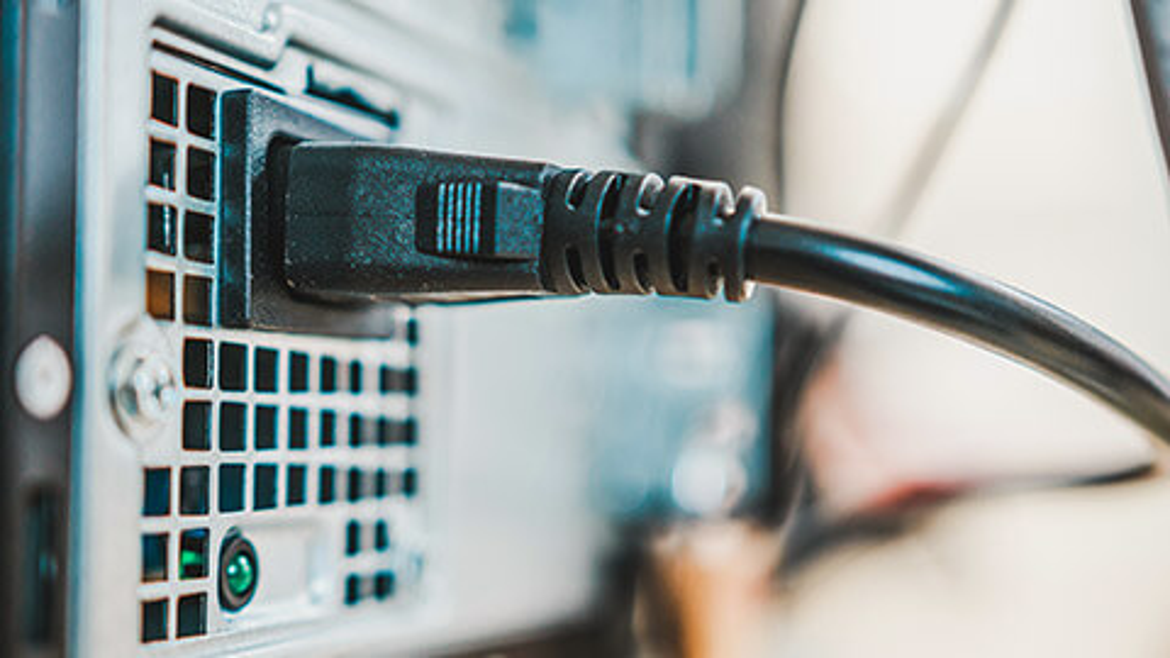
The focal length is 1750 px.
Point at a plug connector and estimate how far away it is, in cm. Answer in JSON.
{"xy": [500, 227], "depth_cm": 20.8}
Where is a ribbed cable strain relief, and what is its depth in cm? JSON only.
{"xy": [647, 235], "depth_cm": 20.2}
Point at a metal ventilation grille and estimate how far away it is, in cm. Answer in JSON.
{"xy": [262, 413], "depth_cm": 21.8}
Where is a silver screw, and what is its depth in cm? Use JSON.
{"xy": [142, 391], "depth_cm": 19.6}
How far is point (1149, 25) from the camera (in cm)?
26.7
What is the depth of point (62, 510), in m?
0.187
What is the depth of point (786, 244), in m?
0.200
